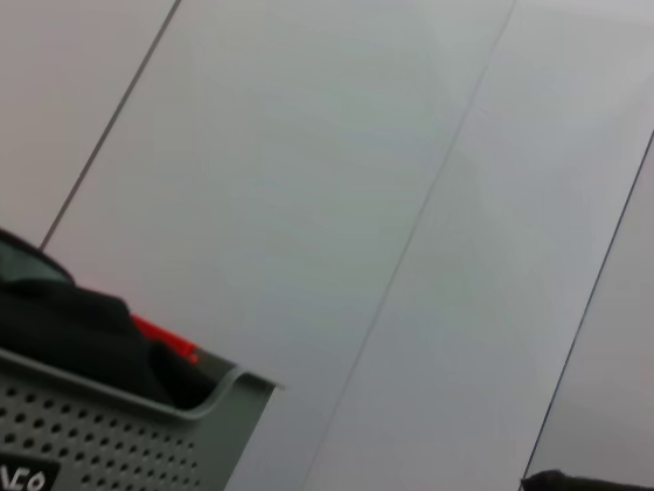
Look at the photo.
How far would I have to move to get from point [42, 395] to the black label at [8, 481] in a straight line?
That's roughly 4.3cm.
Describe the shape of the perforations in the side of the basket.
The perforations are small and round.
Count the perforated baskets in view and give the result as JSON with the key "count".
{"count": 1}
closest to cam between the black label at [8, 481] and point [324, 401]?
The black label at [8, 481] is closer.
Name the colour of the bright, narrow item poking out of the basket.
It is red.
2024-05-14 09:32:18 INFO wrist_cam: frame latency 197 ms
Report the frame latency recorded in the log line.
The recorded frame latency is 197 ms.
